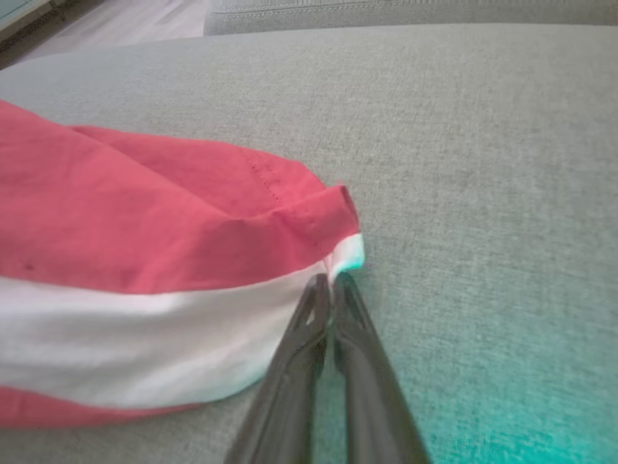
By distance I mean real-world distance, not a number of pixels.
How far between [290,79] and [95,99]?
14.8 centimetres

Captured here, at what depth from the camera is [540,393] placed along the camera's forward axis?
7.0cm

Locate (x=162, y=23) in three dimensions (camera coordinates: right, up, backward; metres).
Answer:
(-0.690, 0.983, -1.585)

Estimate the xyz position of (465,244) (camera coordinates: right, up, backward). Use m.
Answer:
(0.050, -0.004, -0.098)

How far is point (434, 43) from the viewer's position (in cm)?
19.9

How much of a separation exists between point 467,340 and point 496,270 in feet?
0.079

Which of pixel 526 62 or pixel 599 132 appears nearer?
pixel 599 132

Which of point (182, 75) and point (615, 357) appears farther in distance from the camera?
point (182, 75)

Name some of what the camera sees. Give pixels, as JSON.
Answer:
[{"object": "garment", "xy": [94, 258]}]

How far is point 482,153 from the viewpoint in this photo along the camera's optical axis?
0.397 feet

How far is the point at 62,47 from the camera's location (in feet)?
5.578

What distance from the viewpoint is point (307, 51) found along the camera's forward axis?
222mm

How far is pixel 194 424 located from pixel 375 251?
74 mm

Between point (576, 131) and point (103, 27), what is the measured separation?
226.7 cm

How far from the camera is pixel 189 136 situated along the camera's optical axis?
0.173 metres

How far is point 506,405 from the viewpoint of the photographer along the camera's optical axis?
0.231 ft

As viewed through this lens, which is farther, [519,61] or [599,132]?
[519,61]

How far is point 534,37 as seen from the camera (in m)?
0.183
